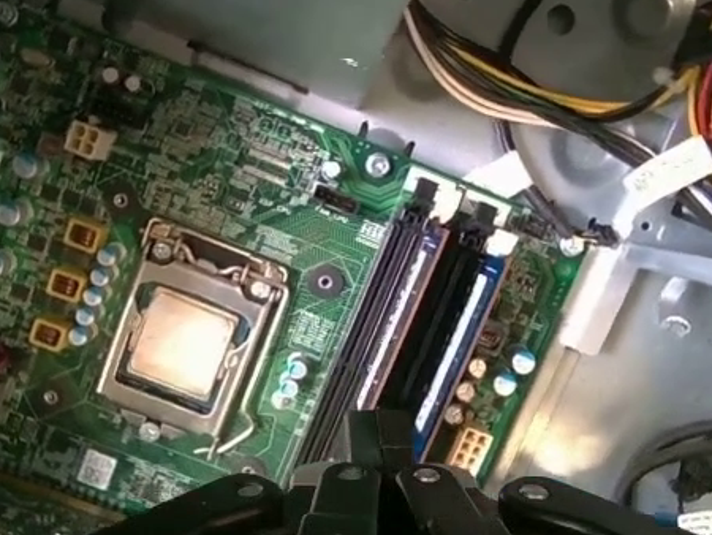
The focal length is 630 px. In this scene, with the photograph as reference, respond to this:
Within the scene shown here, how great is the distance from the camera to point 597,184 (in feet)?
0.748

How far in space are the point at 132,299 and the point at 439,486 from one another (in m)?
0.133

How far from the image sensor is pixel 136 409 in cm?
21.5

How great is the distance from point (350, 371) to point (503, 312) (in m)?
0.057

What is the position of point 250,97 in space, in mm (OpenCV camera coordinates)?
(-35, -57, 207)

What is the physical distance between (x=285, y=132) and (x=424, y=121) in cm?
4.9

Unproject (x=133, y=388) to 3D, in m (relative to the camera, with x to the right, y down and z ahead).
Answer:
(-0.077, 0.042, 0.213)

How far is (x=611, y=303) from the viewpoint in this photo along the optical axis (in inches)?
8.96

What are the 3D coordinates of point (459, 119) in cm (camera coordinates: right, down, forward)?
(3.6, -5.2, 22.0)

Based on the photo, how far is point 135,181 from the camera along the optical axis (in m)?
0.208

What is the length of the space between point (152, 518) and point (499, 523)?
56 mm

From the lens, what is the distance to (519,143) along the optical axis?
0.222 meters

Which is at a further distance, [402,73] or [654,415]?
[654,415]

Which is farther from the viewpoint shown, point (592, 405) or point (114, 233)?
point (592, 405)

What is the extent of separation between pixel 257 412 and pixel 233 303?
4.1cm

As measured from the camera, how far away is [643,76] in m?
0.223

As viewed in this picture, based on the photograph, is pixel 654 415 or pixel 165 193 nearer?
pixel 165 193

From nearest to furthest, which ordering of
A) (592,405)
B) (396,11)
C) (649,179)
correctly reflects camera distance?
(396,11)
(649,179)
(592,405)

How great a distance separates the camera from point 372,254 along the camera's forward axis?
216 mm

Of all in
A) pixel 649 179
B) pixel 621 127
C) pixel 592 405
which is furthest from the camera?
pixel 592 405

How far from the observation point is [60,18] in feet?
0.655

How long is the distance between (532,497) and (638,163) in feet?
0.452

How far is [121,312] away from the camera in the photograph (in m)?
0.210
